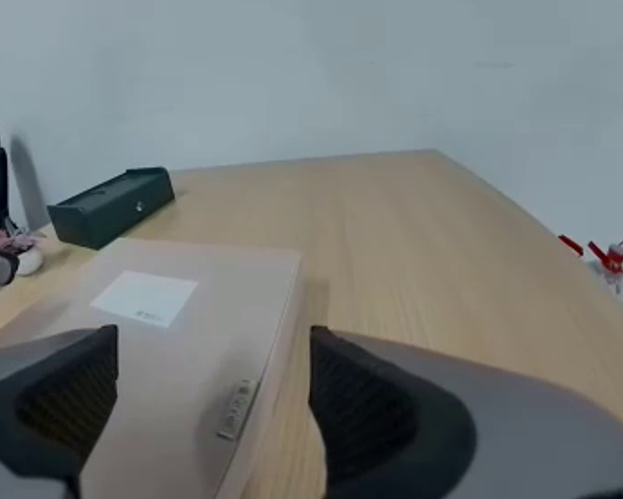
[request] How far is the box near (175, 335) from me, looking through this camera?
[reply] It's 17.7 centimetres away.
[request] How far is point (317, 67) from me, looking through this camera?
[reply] It's 68.5 centimetres away.
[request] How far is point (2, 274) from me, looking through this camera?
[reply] It's 12.8 centimetres away.
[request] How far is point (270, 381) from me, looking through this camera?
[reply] It's 17.4 centimetres away.
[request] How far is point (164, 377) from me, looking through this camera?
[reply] It's 14.9 centimetres away.
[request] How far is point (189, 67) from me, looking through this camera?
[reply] It's 66.5 centimetres away.
